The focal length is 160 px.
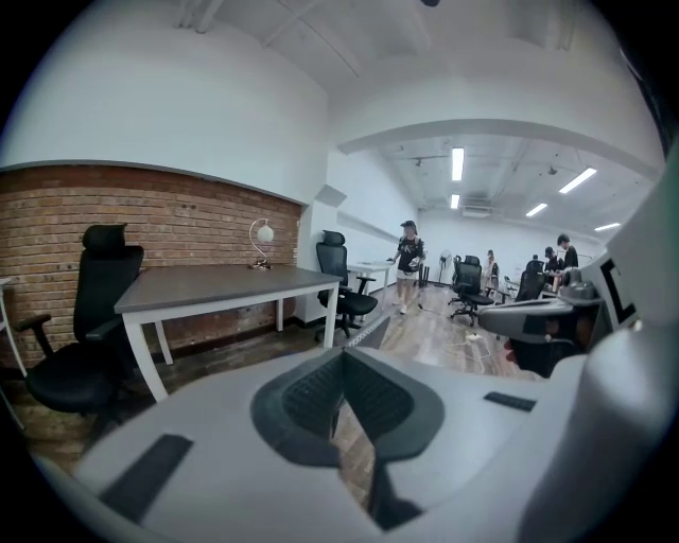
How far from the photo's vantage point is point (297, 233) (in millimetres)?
1670

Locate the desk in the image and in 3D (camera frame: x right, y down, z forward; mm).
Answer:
[216,286], at (-524, 70, 589)

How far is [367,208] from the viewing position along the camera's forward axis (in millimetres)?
2487

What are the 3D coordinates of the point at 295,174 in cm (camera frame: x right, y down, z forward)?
(-40.9, -90.9, 134.7)

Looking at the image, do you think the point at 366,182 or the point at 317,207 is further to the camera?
the point at 366,182

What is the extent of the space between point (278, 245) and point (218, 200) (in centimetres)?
67.5

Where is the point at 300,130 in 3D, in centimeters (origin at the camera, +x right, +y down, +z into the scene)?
(-37.7, -138.3, 125.8)

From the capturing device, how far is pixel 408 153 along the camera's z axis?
8.211ft

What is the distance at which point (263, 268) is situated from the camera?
1.150 metres

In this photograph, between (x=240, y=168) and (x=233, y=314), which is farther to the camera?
(x=233, y=314)

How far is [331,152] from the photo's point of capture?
4.603 feet

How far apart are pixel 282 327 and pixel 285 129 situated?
199.8 cm

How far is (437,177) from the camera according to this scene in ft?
10.852

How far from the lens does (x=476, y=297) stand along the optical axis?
210.8 centimetres

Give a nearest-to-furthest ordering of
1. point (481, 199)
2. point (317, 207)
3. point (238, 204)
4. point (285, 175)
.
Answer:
point (238, 204) < point (285, 175) < point (317, 207) < point (481, 199)

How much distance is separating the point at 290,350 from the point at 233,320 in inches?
22.26

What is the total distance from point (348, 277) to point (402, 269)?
3.060 feet

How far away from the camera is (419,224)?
17.643ft
